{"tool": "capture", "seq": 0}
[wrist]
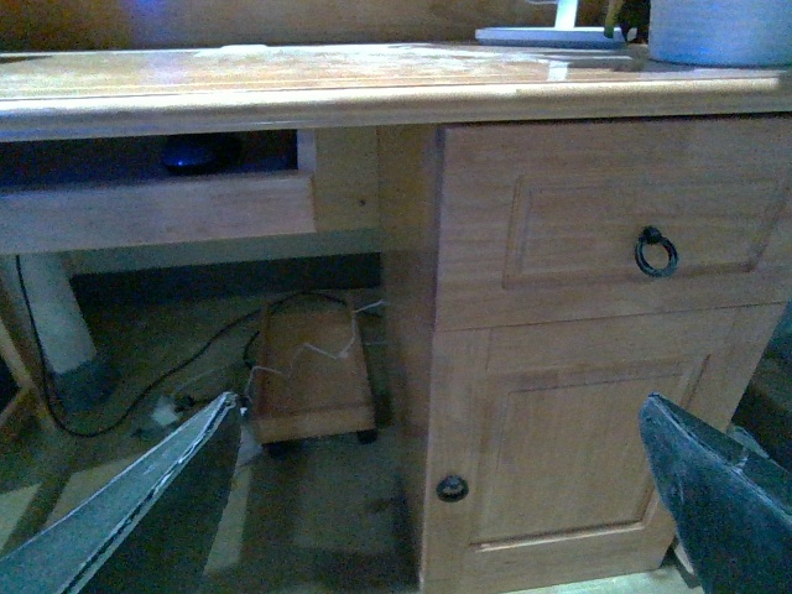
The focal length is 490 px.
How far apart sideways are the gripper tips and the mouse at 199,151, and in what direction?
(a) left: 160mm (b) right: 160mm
a

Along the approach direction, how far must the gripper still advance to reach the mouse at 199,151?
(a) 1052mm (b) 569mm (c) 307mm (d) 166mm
c

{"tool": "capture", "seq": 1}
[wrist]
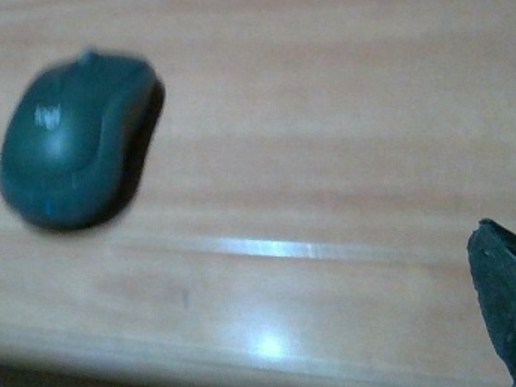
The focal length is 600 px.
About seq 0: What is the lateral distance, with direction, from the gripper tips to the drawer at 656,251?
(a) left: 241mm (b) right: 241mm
b

